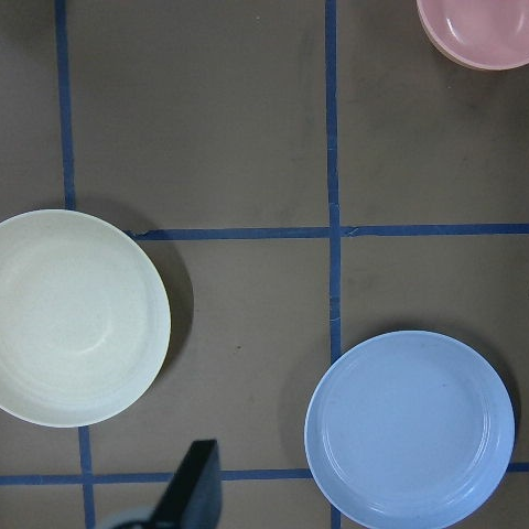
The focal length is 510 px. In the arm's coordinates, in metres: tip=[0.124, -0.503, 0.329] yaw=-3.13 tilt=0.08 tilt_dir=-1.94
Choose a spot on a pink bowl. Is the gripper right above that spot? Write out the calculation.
Pink bowl: pixel (497, 30)
Where the gripper would land: (337, 311)
Error right in the picture: about 0.151 m
Error up in the picture: about 0.257 m
Picture right, in the arm's axes = (cos(yaw), sin(yaw)) = (cos(-3.13), sin(-3.13)) = (-1.000, -0.012)
Picture up, in the arm's axes = (-sin(yaw), cos(yaw)) = (0.012, -1.000)
Move = error right * picture right + error up * picture up = 0.151 * (-1.000, -0.012) + 0.257 * (0.012, -1.000) = (-0.148, -0.259) m
New position = tip + move = (0.124, -0.503) + (-0.148, -0.259) = (-0.024, -0.762) m
Distance to move = sqrt((-0.148)^2 + (-0.259)^2) = 0.298 m
Lined up (within 0.02 m)? 0.298 >= 0.02, so no
